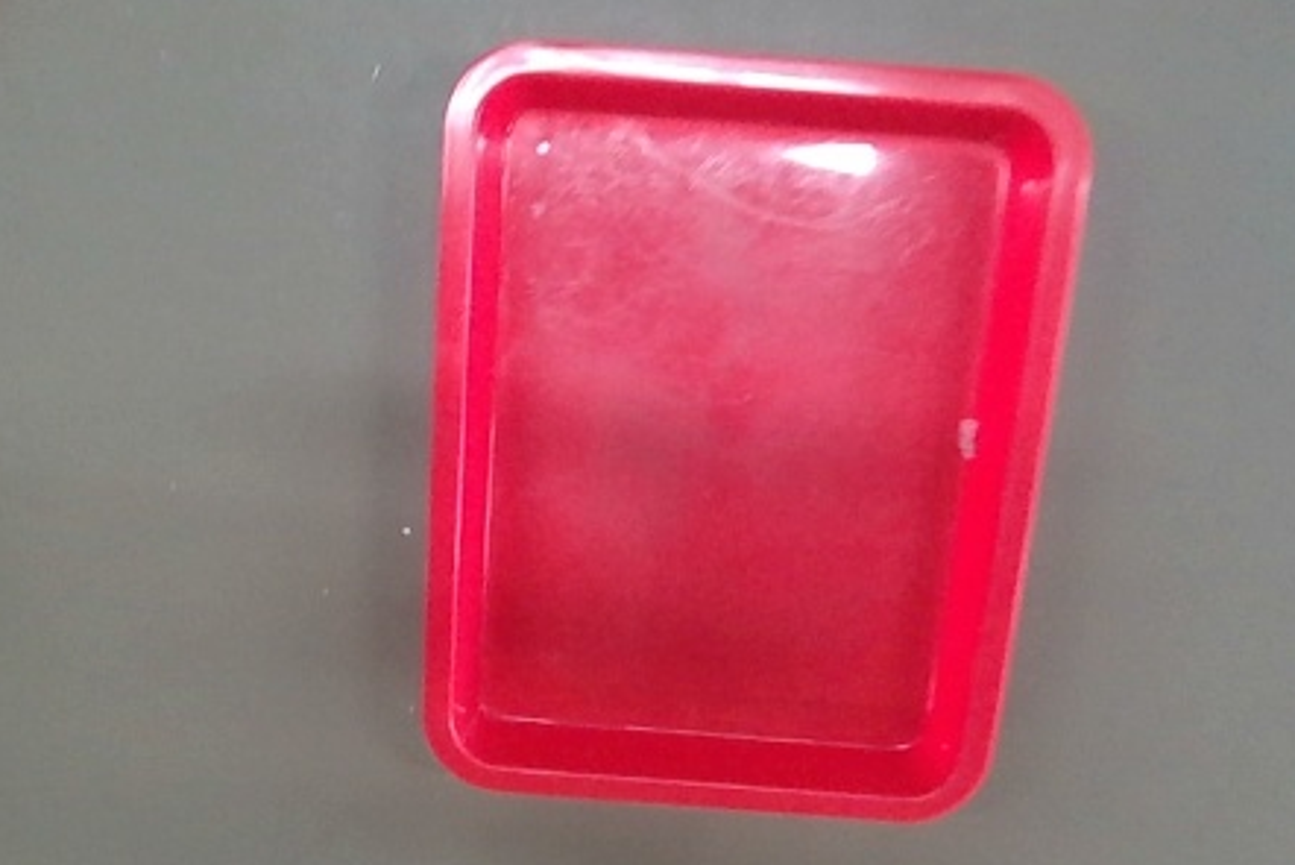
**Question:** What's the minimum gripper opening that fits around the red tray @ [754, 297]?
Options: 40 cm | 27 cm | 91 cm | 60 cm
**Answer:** 27 cm

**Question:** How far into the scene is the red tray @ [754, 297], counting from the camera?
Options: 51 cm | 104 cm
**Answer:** 51 cm

